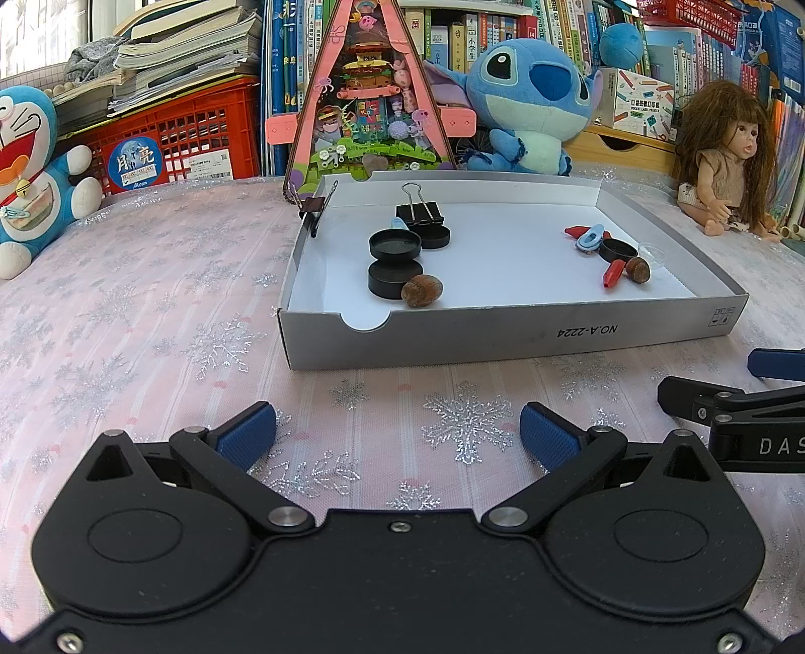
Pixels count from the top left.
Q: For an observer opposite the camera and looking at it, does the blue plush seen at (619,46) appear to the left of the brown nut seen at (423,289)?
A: yes
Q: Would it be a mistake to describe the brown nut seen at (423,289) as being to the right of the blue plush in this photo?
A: yes
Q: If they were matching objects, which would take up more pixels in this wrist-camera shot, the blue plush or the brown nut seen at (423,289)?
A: the brown nut
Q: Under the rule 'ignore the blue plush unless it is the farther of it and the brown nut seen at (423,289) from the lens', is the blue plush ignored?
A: no
